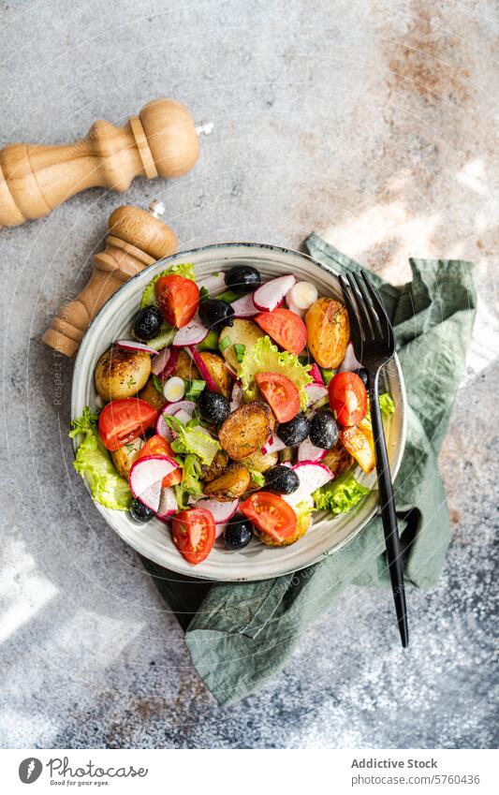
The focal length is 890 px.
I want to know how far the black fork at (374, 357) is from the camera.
47.7 centimeters
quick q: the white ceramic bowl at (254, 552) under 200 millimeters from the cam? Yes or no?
No
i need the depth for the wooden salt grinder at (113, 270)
49.0 centimeters
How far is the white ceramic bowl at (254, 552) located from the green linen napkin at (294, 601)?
4.2 centimeters
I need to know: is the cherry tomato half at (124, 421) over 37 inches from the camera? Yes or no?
No
